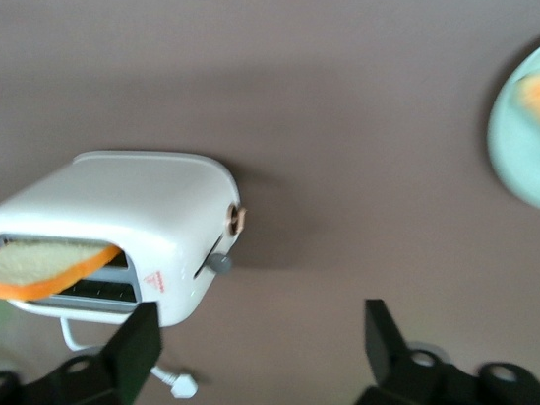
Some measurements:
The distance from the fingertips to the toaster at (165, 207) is 23.1 centimetres.
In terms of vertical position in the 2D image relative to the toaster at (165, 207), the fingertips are further down.
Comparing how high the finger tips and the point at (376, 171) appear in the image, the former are lower.
